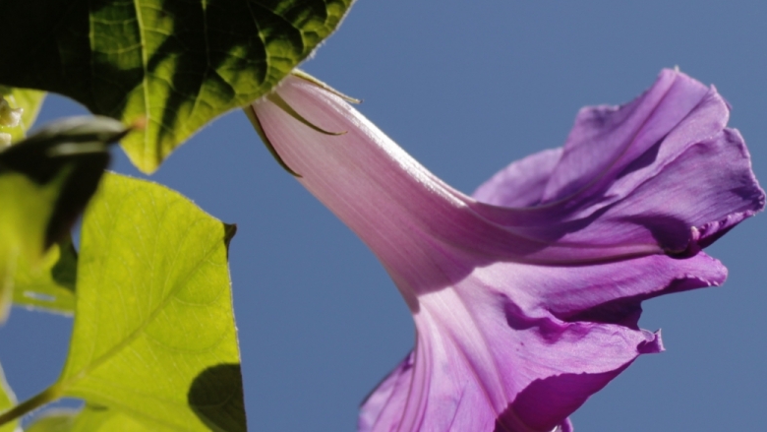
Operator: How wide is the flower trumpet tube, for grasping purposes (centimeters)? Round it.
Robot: 6 centimeters
